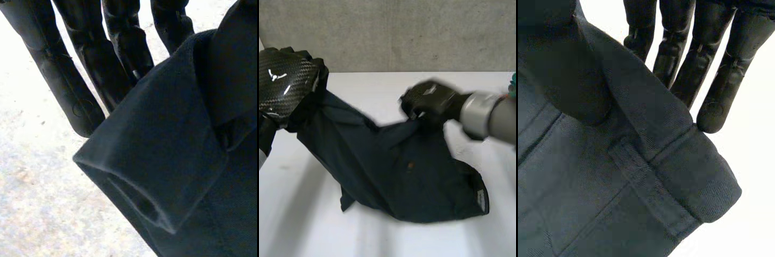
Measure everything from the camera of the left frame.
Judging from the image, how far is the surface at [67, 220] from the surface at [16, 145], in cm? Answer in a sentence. From the surface at [67, 220] to the surface at [16, 145] it is 23.2 cm.
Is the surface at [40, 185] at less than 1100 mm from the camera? Yes.
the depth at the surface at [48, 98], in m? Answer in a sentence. Relative to the camera, the surface at [48, 98] sits at a depth of 0.748 m.
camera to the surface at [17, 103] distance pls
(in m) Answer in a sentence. The surface at [17, 103] appears at a camera distance of 0.730 m.
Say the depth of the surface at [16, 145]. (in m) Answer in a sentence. Along the camera's viewing axis, the surface at [16, 145] is 0.709 m out.
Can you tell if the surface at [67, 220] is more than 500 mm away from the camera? Yes.
